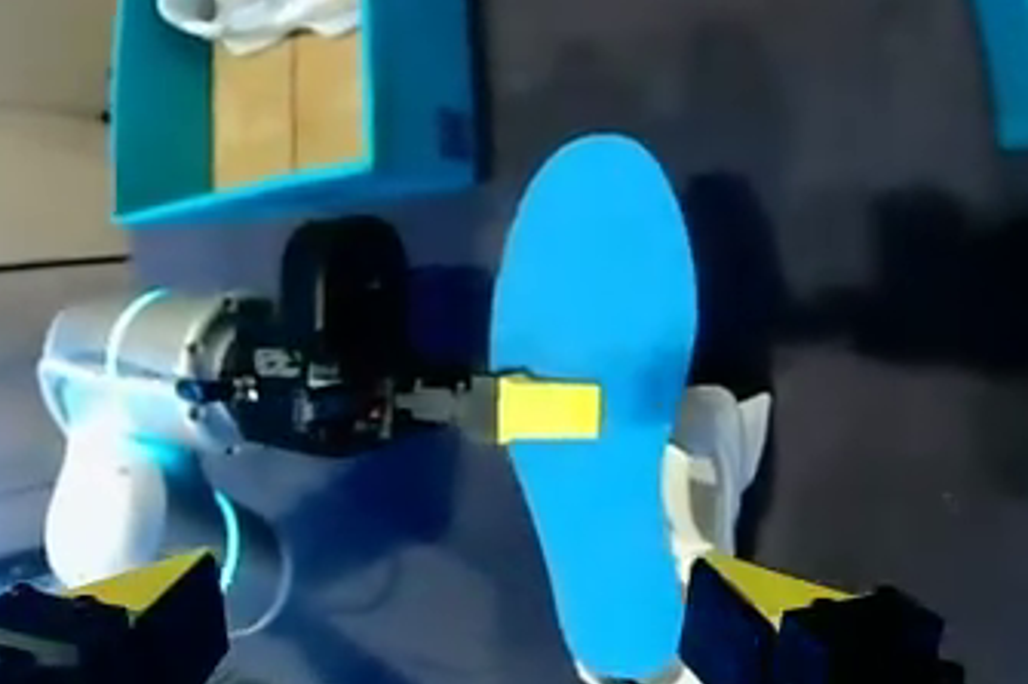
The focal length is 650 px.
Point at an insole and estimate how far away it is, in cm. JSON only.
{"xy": [596, 314], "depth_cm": 26.0}
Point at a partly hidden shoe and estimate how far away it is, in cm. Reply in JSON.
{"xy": [719, 464], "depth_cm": 36.0}
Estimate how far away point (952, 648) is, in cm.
34.6
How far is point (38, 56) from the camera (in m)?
1.744
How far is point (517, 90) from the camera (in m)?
0.501
